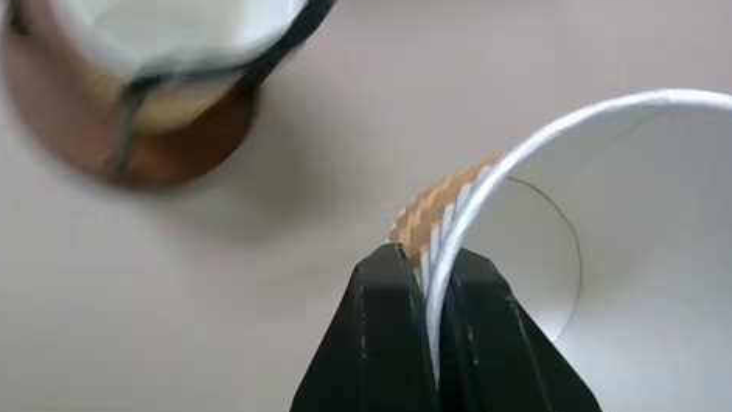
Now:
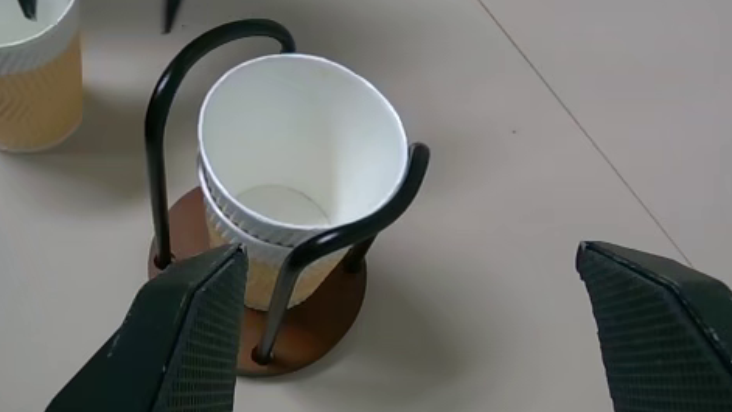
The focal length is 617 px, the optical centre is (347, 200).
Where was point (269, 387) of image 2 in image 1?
[120, 201]
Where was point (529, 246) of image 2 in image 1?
[444, 115]
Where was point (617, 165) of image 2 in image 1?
[566, 52]
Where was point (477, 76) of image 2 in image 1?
out of view
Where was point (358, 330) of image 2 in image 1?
[234, 161]
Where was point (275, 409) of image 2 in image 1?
[123, 224]
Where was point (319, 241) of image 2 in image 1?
[172, 72]
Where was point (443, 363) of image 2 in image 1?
[317, 215]
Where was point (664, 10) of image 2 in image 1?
out of view
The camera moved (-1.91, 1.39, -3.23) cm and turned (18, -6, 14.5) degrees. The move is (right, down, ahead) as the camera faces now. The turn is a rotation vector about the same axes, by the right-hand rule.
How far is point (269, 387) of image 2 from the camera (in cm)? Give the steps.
In image 1: (120, 201)
Lens distortion: small
With the camera's turn undone = (120, 201) rotated by (-18, 6, -14.5) degrees = (211, 448)
Parallax in y = 448 − 387 = 61 px
Pixels from centre = 448 − 200 = 248 px
Depth = (focal length × move down − pixels from centre × move ahead) ÷ parallax = (617 × 1.39 − 248 × (-3.23)) ÷ 61 = (857.63 − (-801.04)) ÷ 61 = 1658.67 ÷ 61 = 27.2 cm
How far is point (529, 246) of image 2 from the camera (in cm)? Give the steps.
In image 1: (444, 115)
Lens distortion: small
With the camera's turn undone = (444, 115) rotated by (-18, 6, -14.5) degrees = (511, 278)
Parallax in y = 278 − 246 = 32 px
Pixels from centre = 278 − 200 = 78 px
Depth = (focal length × move down − pixels from centre × move ahead) ÷ parallax = (617 × 1.39 − 78 × (-3.23)) ÷ 32 = (857.63 − (-251.94)) ÷ 32 = 1109.57 ÷ 32 = 34.7 cm
